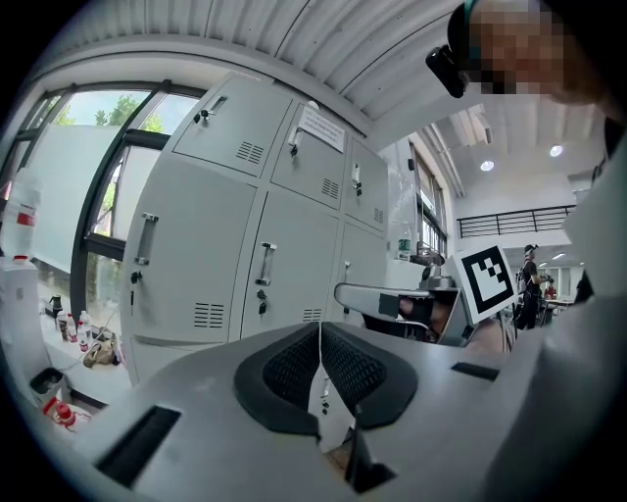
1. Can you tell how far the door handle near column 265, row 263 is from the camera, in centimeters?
37.6 cm
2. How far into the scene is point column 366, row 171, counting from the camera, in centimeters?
63.7 cm
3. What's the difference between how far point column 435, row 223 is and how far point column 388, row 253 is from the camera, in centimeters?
264.7 cm
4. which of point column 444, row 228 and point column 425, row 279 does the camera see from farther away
point column 444, row 228
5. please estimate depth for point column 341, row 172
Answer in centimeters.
54.5 cm
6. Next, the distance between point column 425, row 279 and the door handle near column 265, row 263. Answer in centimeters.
34.7 cm
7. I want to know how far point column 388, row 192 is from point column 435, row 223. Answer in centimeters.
393.2 cm
